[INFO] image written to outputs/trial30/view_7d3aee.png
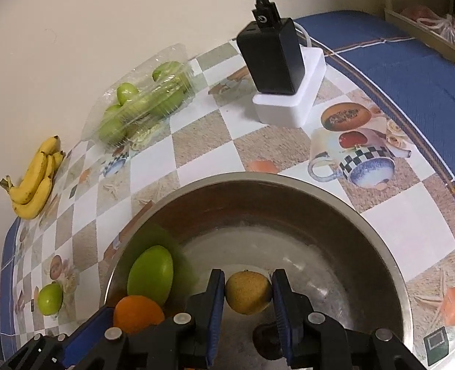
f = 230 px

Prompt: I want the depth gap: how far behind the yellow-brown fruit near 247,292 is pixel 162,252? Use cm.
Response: approximately 6.5 cm

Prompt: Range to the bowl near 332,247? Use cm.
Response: approximately 13.0 cm

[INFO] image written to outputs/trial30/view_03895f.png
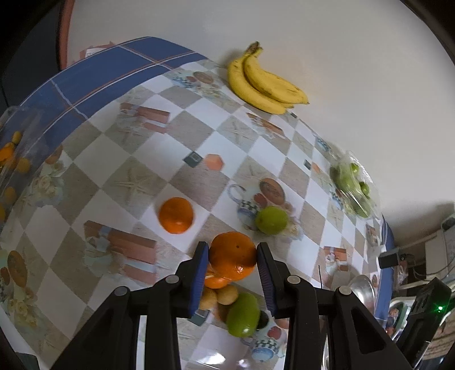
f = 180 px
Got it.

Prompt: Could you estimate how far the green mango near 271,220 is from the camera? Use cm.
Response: approximately 21.5 cm

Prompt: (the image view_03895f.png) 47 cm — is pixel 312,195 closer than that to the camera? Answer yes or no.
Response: yes

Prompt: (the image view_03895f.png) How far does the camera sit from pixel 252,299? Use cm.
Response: approximately 17.6 cm

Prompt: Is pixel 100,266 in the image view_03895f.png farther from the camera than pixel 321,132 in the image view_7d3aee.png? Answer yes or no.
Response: no

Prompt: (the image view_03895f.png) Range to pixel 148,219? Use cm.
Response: approximately 18.3 cm

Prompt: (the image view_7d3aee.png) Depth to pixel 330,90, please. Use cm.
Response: approximately 21.3 cm

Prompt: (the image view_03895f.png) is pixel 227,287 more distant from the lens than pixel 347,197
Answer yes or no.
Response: no

